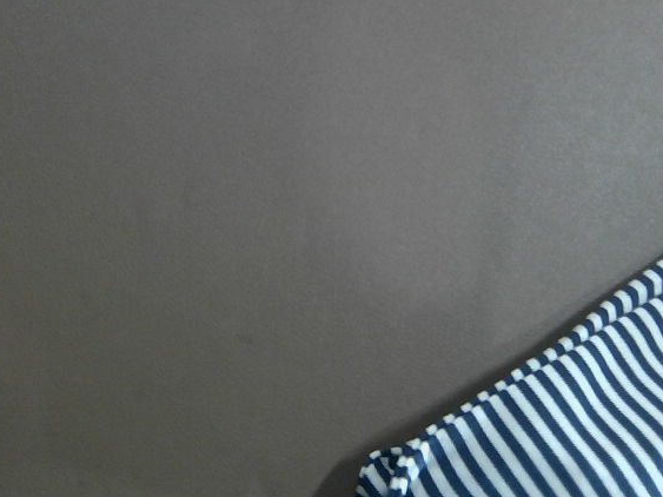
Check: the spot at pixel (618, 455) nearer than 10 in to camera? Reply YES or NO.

YES

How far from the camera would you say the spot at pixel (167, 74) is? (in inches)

6.6

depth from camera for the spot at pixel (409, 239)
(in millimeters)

169

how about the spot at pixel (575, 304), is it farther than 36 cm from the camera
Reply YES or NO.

NO

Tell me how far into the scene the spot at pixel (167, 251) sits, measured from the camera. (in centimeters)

16.2

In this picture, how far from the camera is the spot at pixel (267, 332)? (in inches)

6.4

